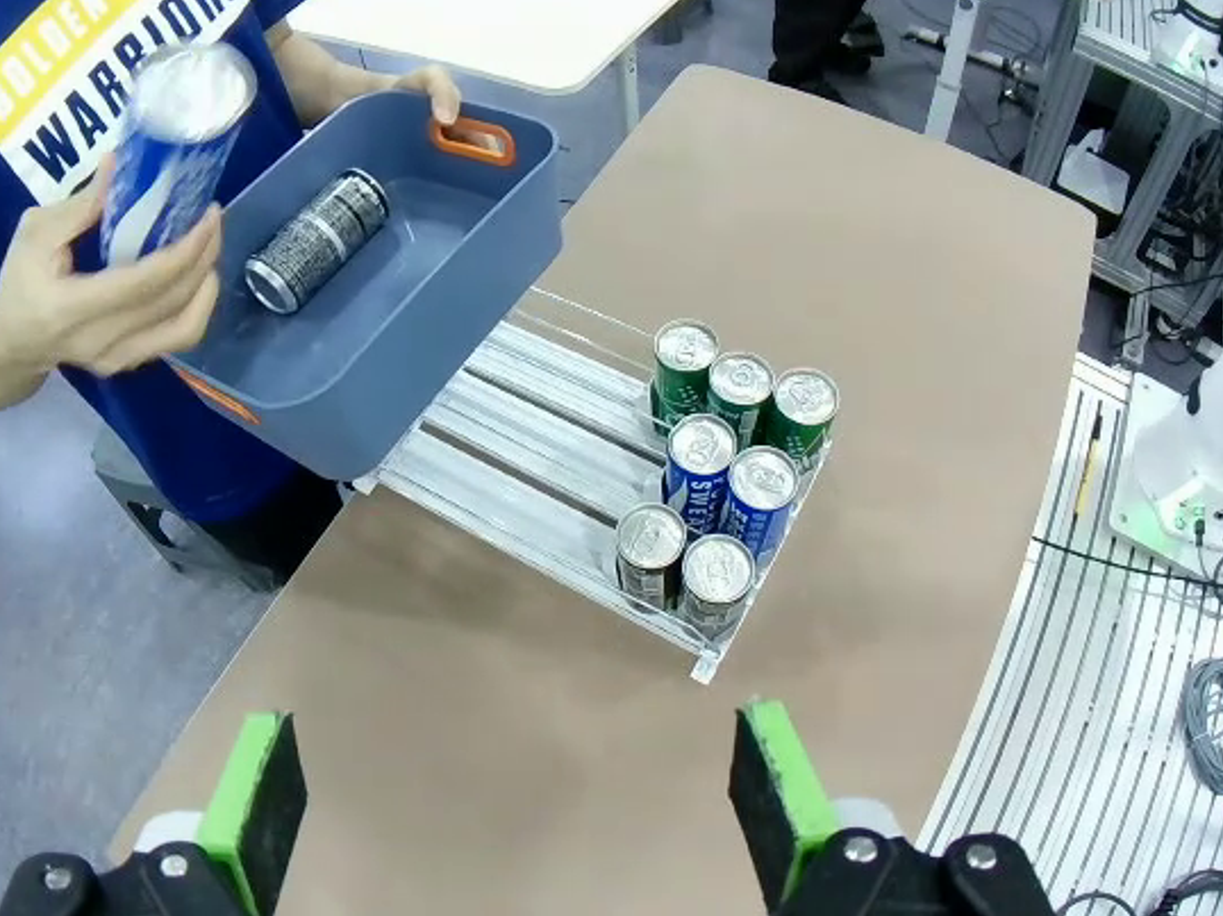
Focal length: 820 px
Given the blue-and-white can at (760,473) and the blue can at (194,92), return the one farther from the camera. The blue-and-white can
I'm curious how long the black can at (285,273) is. 123 mm
